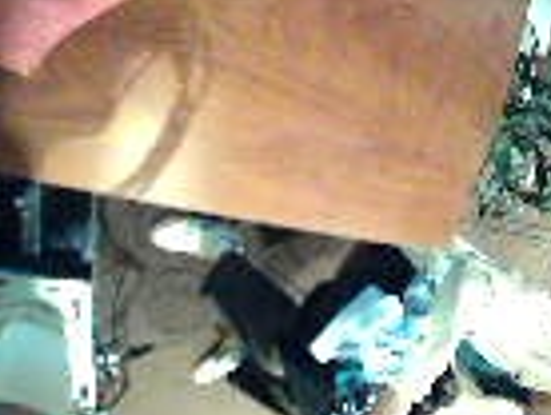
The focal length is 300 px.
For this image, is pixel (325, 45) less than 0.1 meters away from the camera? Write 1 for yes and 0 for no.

0

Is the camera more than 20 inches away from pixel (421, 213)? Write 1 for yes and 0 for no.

0

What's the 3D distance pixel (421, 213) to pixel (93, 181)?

~368 millimeters

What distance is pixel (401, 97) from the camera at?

~295 millimeters

